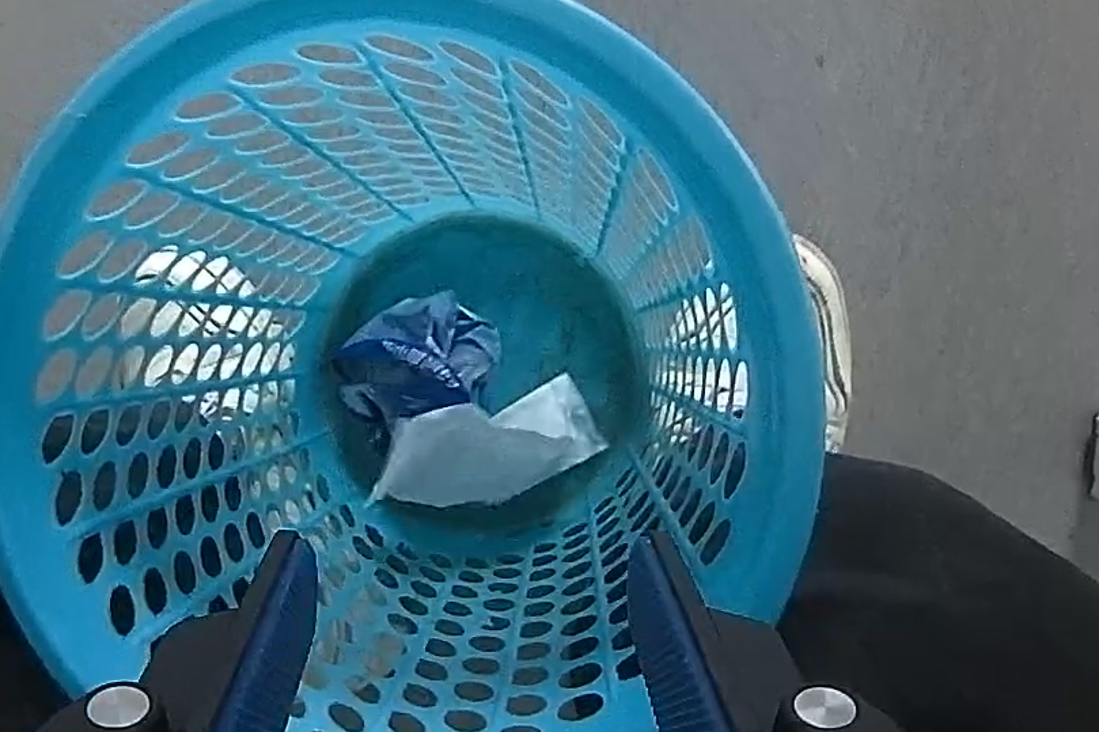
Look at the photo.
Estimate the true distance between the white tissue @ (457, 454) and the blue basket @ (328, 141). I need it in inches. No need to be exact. 6 in
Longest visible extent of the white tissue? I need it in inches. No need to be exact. 5 in
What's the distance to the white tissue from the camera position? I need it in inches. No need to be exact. 16 in
